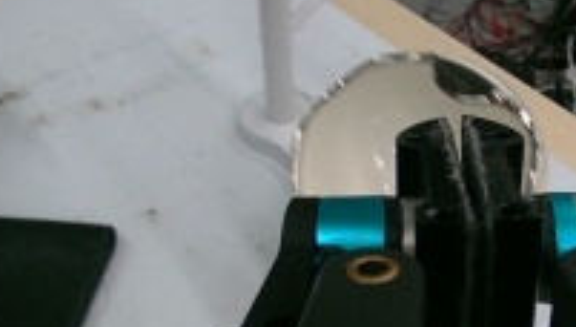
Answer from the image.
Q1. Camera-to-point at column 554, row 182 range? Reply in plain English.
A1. Its depth is about 0.419 metres.

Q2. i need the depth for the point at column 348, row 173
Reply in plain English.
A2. The depth is 0.356 metres.

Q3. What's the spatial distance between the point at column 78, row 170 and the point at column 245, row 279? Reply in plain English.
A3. Best guess: 0.147 metres.

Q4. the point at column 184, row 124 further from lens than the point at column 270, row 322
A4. yep

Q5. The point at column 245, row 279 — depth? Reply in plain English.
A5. The depth is 0.368 metres.

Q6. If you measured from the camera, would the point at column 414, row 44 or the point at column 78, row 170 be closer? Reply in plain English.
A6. The point at column 78, row 170 sits closer.

